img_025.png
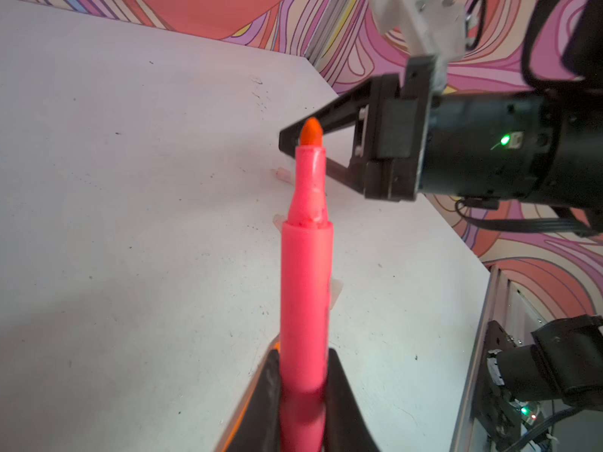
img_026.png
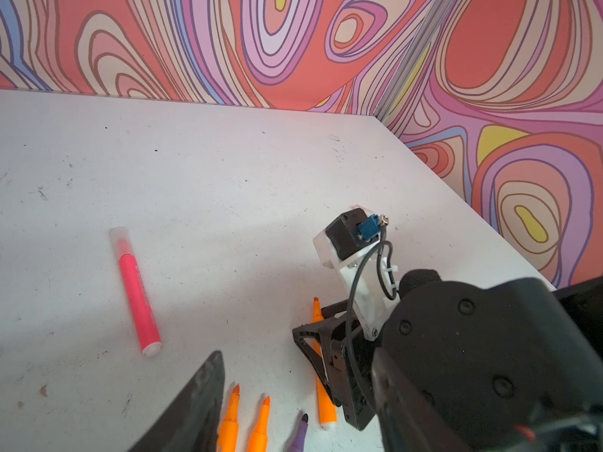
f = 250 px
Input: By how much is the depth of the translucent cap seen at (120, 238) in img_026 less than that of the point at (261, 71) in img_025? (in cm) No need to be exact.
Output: 26 cm
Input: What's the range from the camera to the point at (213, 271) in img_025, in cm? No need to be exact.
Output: ~25 cm
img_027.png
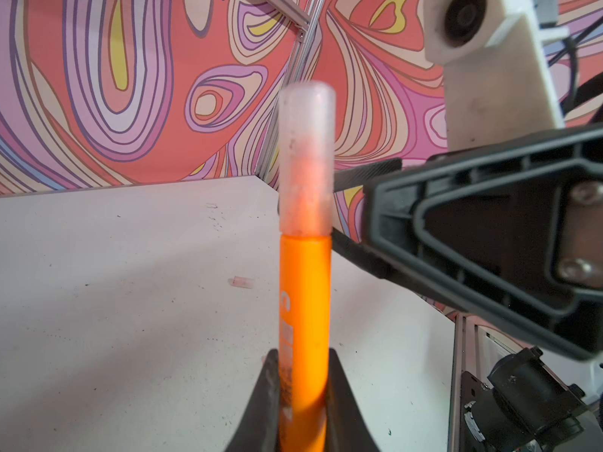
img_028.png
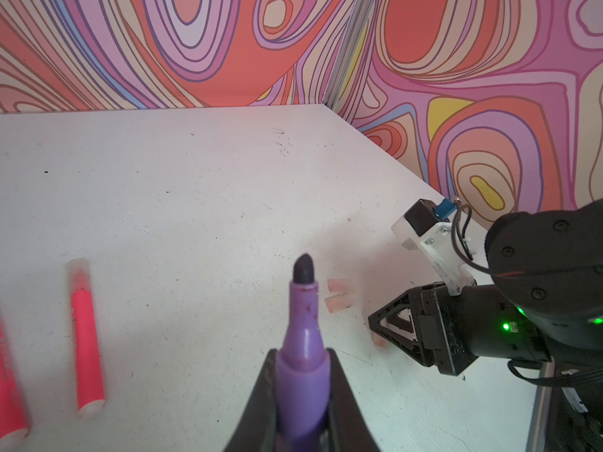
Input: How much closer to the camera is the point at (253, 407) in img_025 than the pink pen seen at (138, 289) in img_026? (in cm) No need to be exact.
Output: 18 cm
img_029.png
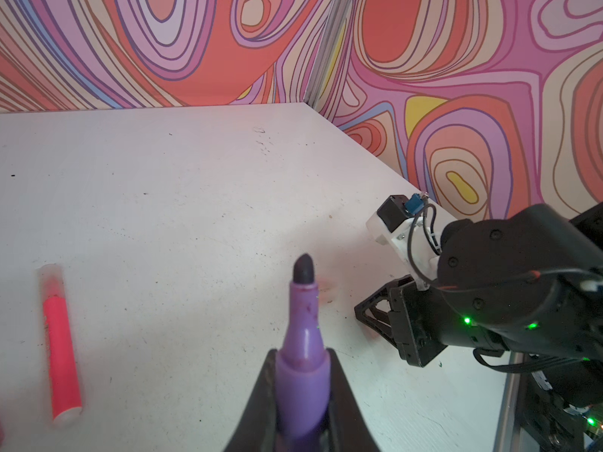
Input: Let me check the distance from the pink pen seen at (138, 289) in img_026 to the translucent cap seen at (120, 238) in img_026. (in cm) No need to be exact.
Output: ~7 cm
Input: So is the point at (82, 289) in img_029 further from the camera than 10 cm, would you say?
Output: Yes
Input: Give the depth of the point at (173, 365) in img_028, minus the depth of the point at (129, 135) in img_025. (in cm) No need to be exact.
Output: -6 cm
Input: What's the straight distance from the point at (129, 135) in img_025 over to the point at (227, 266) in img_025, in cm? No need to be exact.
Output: ~18 cm
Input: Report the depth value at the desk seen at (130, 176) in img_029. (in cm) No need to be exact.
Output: ~36 cm
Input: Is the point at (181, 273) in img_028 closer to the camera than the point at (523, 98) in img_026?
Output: Yes
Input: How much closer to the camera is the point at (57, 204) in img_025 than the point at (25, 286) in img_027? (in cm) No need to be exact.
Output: 9 cm
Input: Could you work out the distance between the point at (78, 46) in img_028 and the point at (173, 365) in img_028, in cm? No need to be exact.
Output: ~48 cm
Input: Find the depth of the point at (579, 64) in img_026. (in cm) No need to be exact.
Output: ~51 cm
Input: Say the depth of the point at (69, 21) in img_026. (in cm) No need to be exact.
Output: ~36 cm
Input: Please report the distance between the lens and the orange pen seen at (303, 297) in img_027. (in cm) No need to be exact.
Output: ~7 cm
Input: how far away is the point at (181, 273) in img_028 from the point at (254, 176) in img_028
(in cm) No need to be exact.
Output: ~22 cm
